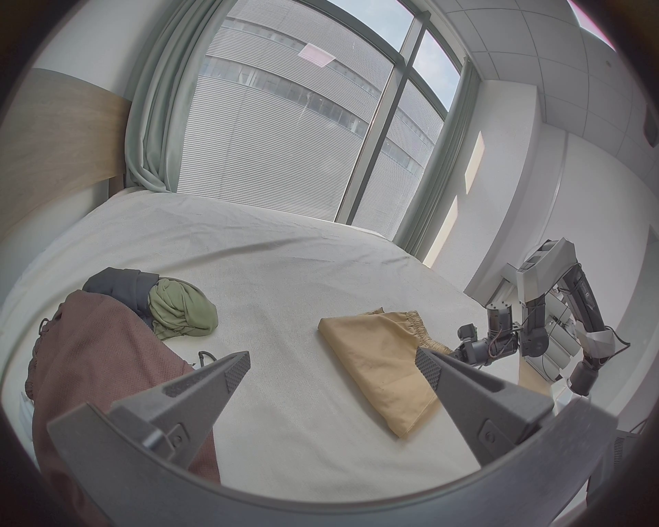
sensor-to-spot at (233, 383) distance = 71 mm
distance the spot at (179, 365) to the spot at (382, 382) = 289 mm
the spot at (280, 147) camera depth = 1062 mm
